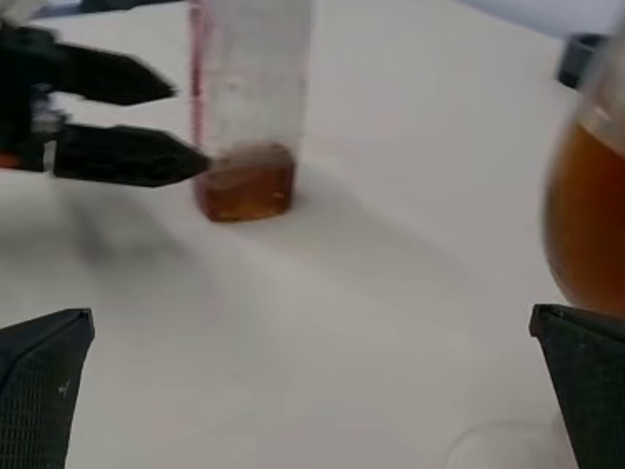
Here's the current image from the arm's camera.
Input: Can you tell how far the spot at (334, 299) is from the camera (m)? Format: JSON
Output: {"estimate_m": 0.336}
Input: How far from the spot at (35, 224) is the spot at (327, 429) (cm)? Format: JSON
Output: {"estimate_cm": 20.2}
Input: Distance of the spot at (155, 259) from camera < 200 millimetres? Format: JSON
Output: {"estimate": false}
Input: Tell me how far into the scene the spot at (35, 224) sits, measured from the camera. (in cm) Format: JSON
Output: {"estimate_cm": 35.4}
